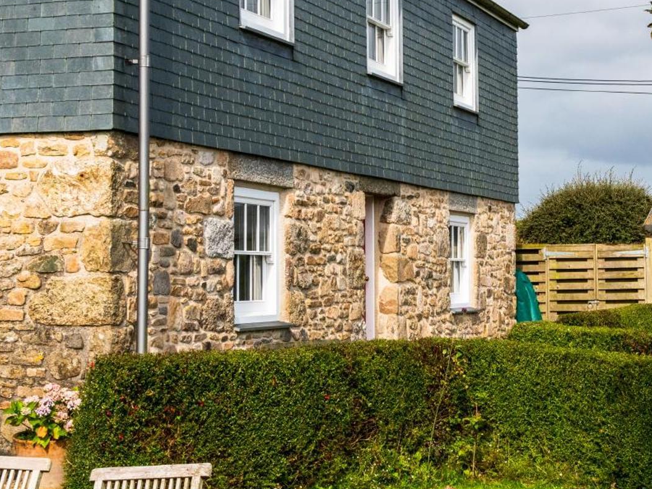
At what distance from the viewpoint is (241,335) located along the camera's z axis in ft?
41.1

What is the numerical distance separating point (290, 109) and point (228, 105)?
1.33 metres

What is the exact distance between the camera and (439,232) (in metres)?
17.5

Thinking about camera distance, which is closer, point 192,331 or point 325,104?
point 192,331

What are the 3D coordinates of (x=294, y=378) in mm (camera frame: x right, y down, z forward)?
(-236, 1033, 9483)

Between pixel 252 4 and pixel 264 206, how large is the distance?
222 centimetres

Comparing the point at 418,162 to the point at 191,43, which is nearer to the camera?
the point at 191,43

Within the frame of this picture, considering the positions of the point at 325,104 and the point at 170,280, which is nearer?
the point at 170,280

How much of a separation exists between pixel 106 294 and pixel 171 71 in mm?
2262

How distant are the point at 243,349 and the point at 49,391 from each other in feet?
5.45

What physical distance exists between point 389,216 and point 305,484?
22.5 feet

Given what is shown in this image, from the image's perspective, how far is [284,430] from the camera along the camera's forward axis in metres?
9.40

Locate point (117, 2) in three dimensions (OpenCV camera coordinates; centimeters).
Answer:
(-182, -212, 1059)

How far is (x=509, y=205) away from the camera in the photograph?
20563 millimetres

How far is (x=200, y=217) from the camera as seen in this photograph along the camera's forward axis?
11.8 metres

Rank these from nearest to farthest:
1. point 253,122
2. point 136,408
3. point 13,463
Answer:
point 13,463, point 136,408, point 253,122

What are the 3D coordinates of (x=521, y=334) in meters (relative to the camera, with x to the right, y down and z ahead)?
(2.66, 1.23, 16.35)

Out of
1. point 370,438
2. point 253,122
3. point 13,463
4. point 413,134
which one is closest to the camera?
point 13,463

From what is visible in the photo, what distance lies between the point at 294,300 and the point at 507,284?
777 centimetres

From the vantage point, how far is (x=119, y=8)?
1061cm

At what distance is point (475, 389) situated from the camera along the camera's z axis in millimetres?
10895

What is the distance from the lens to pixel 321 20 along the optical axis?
1427cm

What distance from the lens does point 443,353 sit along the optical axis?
11014 mm
